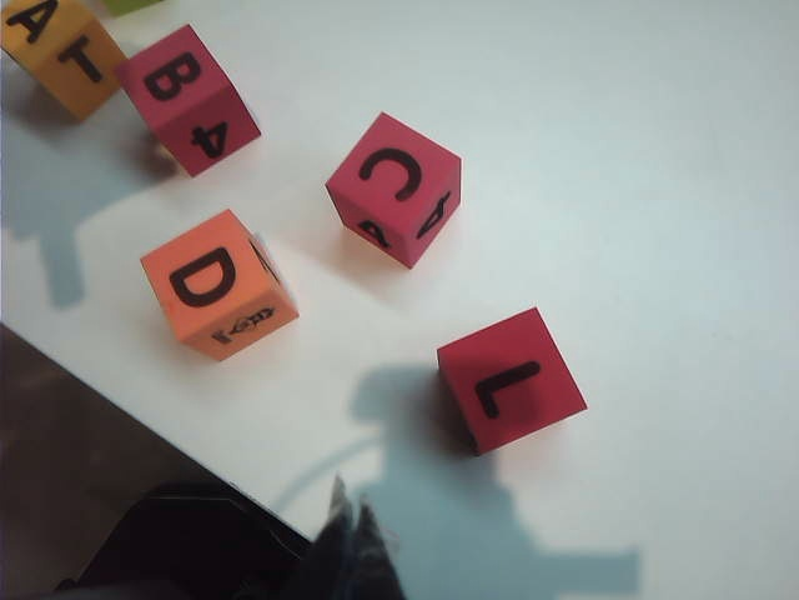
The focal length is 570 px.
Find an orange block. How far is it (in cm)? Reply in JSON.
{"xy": [222, 299], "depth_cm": 27.5}
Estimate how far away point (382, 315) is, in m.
0.32
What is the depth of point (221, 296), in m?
0.28
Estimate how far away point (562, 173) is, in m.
0.34
